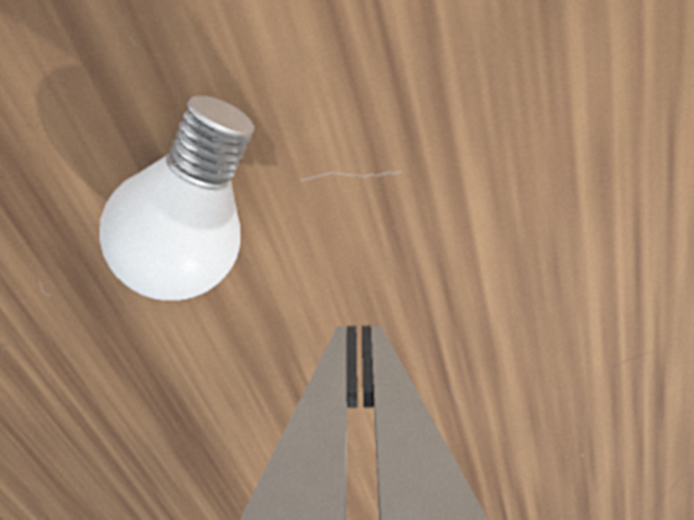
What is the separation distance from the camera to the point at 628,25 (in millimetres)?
104

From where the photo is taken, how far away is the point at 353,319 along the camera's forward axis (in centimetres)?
14.7

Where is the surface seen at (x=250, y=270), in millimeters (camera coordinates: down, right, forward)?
(3, -26, 141)

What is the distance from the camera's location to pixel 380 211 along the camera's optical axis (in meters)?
0.129

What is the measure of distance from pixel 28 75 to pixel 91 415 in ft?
0.366

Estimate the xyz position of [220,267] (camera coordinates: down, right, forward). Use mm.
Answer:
(2, -28, 115)

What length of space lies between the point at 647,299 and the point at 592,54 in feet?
0.221

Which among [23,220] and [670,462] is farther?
[670,462]

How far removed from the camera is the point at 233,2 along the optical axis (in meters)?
0.107

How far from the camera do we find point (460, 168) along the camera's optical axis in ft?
0.399

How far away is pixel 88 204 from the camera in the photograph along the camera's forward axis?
0.135m

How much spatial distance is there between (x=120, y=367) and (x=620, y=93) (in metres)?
0.157

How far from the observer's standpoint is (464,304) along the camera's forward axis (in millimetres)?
142

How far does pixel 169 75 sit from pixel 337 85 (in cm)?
3.7

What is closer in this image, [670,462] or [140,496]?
[670,462]

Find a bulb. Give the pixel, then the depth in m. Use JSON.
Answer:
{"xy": [181, 208], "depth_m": 0.105}

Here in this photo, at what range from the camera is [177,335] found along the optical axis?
0.510ft

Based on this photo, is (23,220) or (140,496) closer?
(23,220)
